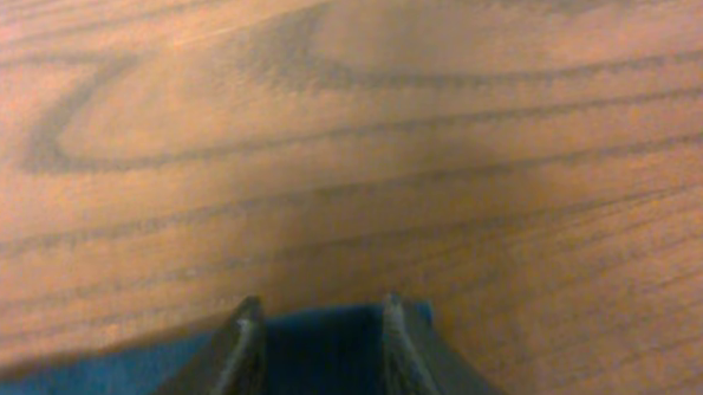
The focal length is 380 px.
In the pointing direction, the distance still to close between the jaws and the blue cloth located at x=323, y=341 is 0.6 cm.
